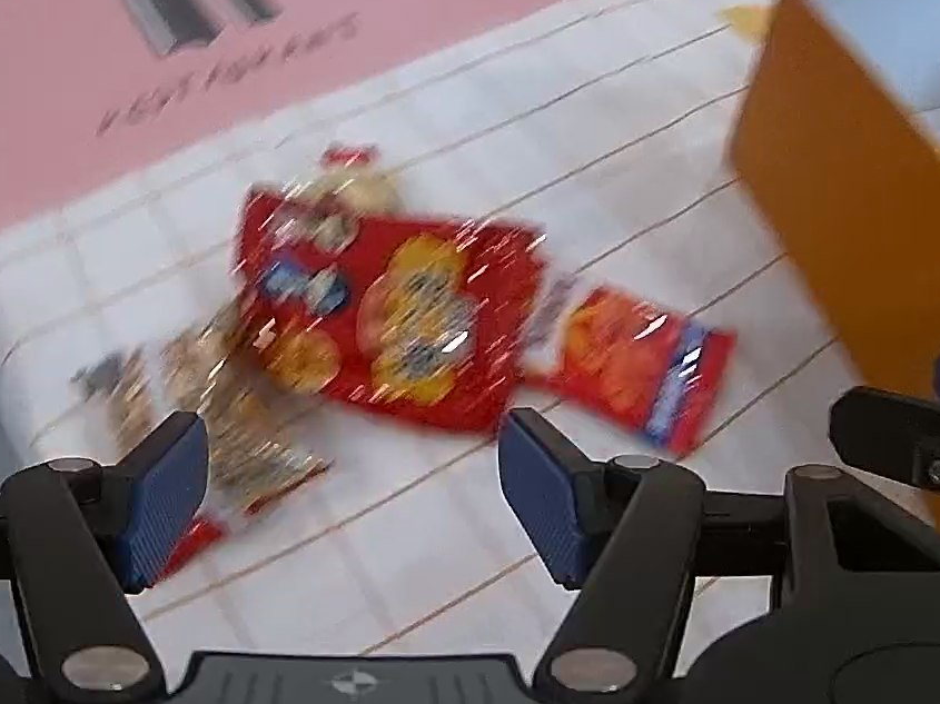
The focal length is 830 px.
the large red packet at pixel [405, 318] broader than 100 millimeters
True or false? false
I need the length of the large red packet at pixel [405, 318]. 114 millimeters
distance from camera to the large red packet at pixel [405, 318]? 325 millimeters
